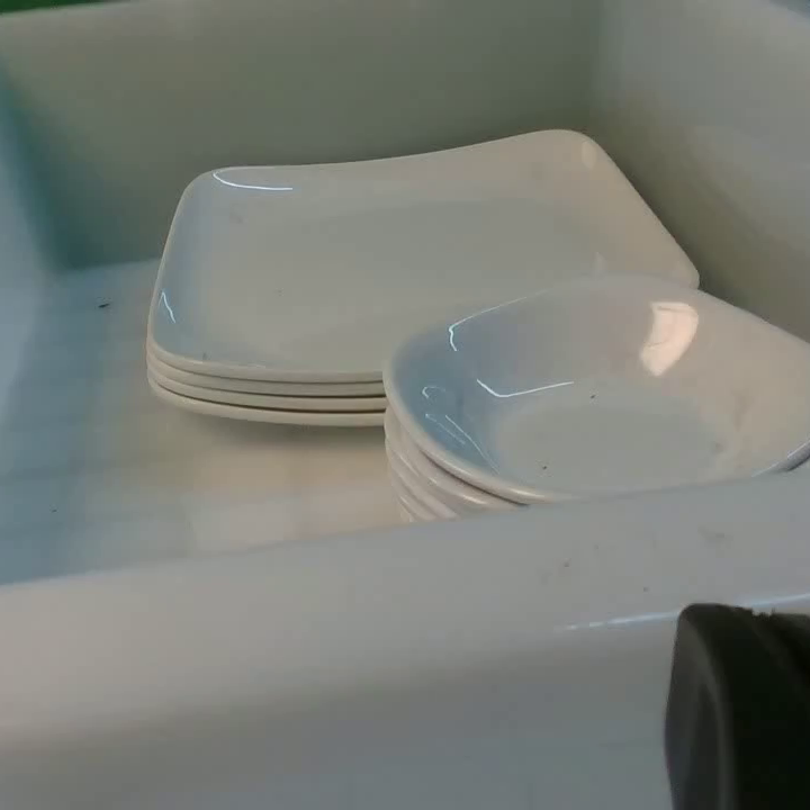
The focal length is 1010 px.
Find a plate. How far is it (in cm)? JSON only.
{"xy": [335, 254], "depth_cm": 48.7}
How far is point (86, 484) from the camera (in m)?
0.398
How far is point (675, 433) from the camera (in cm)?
30.0
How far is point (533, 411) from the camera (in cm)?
31.4
